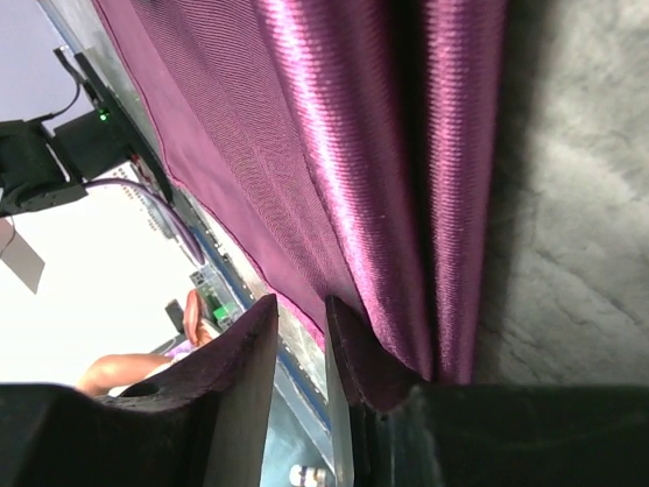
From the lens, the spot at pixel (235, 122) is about 14 cm away.
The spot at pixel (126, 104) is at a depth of 41 cm.
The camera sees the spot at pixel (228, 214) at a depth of 22 cm.
